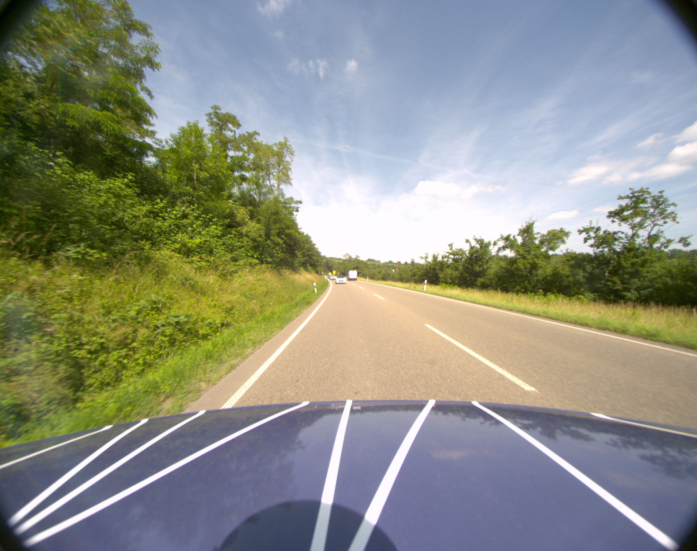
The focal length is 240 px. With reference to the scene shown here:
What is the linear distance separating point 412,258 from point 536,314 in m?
58.7

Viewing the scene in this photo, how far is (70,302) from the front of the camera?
14.7ft

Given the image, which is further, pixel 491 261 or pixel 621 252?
pixel 491 261

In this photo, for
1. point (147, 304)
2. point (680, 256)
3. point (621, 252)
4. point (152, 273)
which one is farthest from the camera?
point (621, 252)

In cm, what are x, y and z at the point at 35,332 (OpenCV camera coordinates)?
(-449, 78, 349)

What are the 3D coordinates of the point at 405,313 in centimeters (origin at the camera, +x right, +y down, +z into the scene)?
(230, 147, 1013)

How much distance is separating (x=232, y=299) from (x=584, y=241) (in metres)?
27.1

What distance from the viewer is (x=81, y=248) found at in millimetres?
5417

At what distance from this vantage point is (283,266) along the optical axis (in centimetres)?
2700

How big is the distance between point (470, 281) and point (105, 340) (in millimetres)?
40437

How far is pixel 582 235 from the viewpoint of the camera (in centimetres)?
2051

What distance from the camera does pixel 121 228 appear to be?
26.3ft

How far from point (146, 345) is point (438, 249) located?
1999 inches

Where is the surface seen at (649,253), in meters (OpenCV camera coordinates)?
(22.22, -1.86, 18.17)

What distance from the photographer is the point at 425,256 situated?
58.0 m

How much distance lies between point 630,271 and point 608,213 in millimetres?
5073

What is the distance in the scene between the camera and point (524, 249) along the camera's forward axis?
28.7 meters

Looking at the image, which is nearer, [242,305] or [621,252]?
[242,305]

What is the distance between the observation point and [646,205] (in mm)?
18719

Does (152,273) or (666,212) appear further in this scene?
(666,212)

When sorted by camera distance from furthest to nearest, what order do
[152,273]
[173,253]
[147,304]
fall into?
[173,253], [152,273], [147,304]

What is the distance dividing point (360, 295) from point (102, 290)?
15605 millimetres

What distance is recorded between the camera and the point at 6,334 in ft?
11.0
